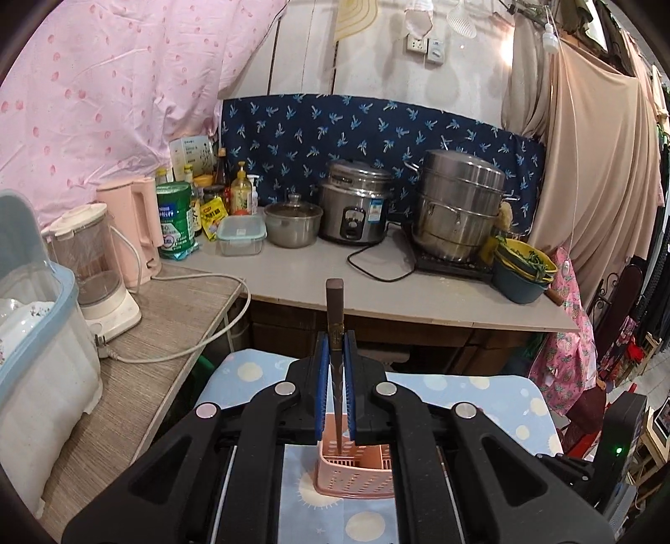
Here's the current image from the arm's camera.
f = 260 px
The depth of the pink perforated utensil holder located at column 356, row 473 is 19.2 centimeters.
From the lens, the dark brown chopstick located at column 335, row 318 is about 11.0 centimeters away.
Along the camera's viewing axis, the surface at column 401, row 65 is 83.1 centimeters out.
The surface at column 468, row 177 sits 61.5 centimeters from the camera.
